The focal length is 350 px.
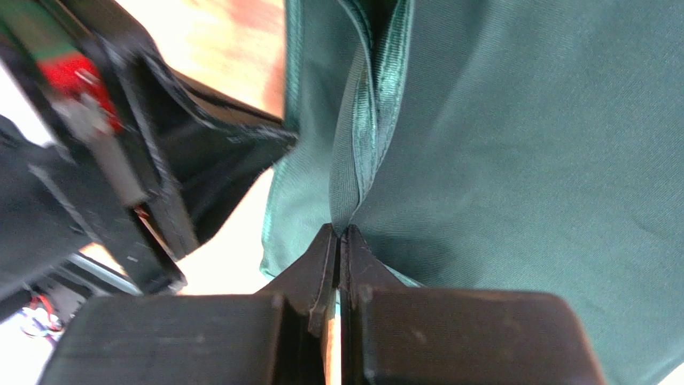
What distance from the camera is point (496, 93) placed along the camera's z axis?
15.2cm

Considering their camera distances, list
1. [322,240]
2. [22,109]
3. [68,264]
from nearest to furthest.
[22,109] → [322,240] → [68,264]

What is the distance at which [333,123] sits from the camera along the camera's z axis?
0.602 ft

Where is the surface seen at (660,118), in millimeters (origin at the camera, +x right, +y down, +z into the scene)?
(130, -29, 138)

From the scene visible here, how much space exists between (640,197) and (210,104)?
193 millimetres

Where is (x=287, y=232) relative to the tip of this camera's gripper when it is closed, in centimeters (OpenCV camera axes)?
(-3.2, 1.0, 7.9)

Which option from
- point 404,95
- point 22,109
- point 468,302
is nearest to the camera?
point 468,302

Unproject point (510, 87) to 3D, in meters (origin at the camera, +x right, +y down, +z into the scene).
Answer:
(0.076, -0.045, 0.150)

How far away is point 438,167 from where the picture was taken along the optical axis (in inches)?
6.85

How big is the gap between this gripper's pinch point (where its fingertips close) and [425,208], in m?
0.06

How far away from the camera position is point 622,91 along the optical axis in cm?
13.8

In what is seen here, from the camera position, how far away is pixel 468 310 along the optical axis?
0.03 metres

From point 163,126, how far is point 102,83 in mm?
29

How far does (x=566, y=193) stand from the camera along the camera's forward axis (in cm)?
16.2

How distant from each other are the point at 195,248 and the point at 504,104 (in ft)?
0.49

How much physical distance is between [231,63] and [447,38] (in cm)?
11.6

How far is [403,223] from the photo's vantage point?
0.19 m

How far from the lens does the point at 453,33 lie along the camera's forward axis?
147 millimetres

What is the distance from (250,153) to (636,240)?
186 mm

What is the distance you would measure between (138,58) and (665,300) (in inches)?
9.52

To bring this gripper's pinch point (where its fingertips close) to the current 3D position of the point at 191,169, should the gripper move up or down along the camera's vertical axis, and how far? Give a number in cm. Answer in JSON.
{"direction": "up", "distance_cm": 2.6}

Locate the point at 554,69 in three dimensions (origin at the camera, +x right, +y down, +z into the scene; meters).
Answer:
(0.090, -0.051, 0.142)

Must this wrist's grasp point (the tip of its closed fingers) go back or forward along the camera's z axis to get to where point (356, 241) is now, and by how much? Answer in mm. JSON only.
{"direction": "back", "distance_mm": 31}

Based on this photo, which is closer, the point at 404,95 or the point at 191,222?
the point at 191,222

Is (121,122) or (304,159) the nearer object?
(121,122)

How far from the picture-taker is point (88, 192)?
86mm
